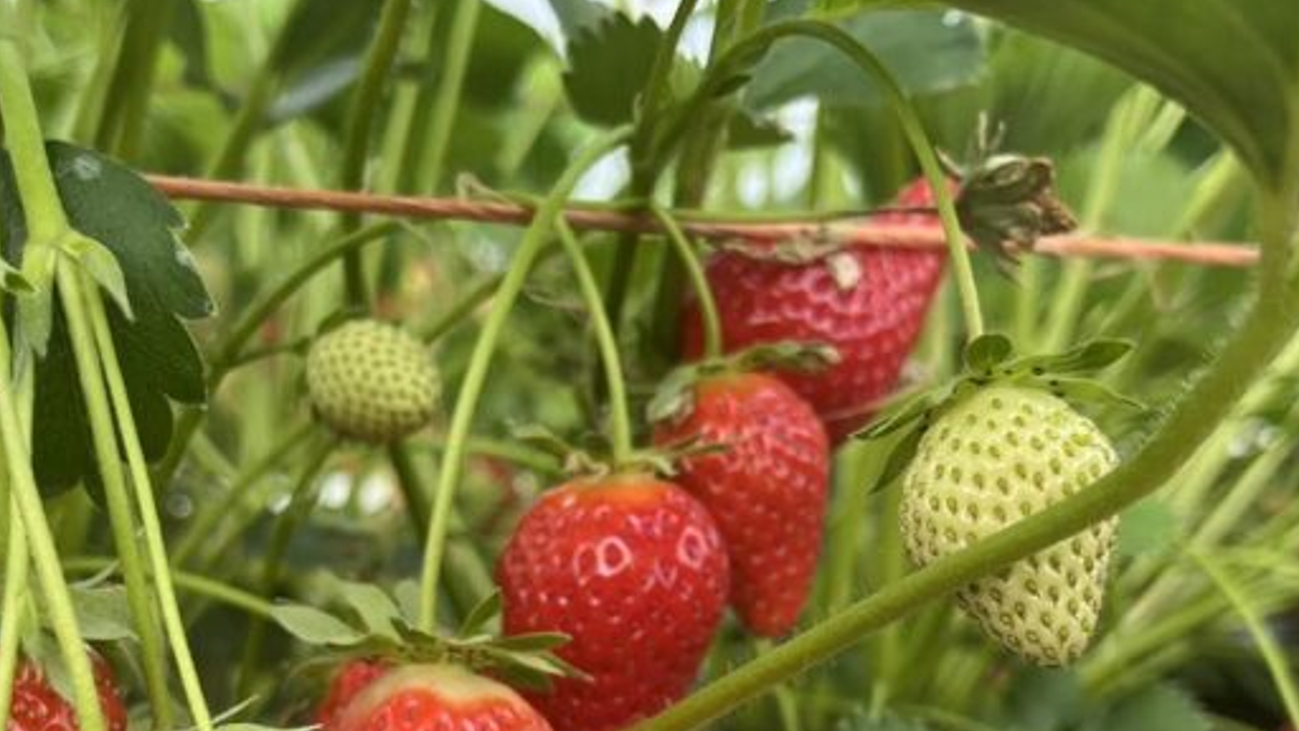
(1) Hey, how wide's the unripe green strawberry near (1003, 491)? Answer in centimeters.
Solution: 2cm
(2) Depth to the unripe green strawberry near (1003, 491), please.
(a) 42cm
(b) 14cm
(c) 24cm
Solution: c
